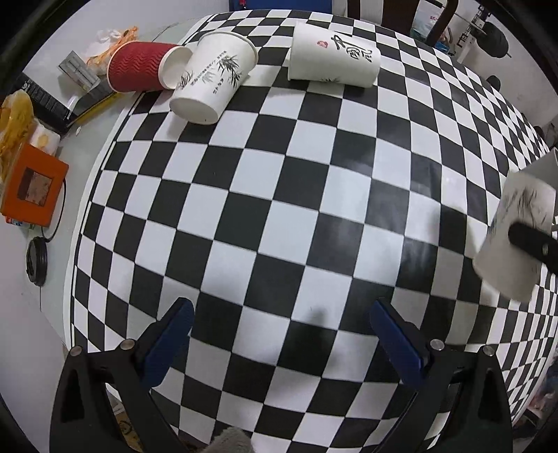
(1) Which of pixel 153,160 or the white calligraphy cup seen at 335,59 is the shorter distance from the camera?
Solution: The white calligraphy cup seen at 335,59
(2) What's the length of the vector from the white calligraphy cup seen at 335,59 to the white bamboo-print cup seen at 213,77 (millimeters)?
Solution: ~110 mm
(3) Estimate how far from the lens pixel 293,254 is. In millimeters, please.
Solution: ~161 mm
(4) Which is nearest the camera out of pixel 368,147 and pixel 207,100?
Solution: Pixel 207,100
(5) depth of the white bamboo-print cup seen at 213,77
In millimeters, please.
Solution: ~140 mm
